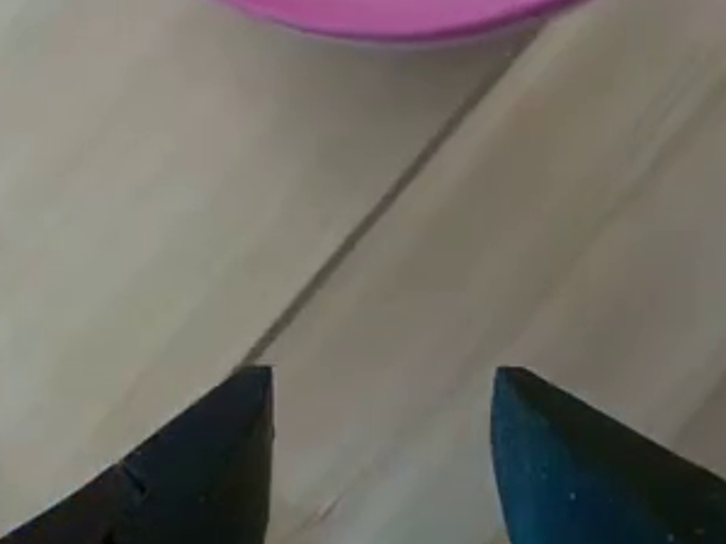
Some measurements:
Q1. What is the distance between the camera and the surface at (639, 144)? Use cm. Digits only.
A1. 35.9

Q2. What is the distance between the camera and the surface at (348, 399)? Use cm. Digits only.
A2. 38.4

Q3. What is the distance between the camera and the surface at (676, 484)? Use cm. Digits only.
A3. 7.3

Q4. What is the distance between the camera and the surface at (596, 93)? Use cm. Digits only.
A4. 36.5

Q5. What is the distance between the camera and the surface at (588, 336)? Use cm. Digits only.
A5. 35.8

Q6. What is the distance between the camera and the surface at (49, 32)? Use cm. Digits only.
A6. 26.8

